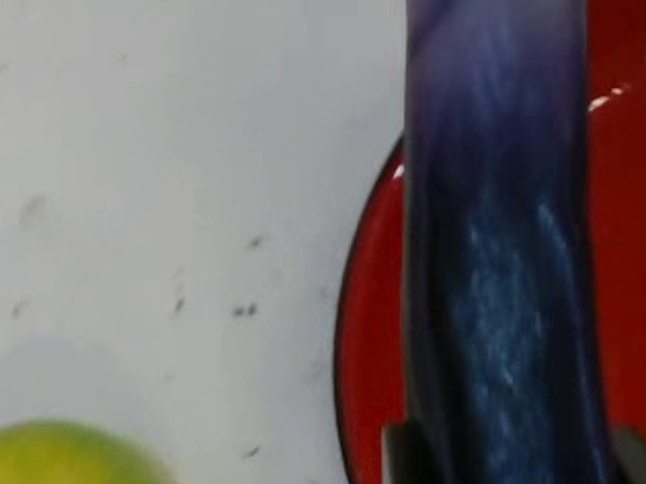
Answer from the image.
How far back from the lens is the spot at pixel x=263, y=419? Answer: 0.412 m
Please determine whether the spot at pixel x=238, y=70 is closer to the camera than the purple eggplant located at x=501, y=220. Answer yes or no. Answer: no
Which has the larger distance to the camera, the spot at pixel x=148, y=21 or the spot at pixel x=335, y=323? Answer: the spot at pixel x=148, y=21
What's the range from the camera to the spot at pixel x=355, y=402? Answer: 0.364 m
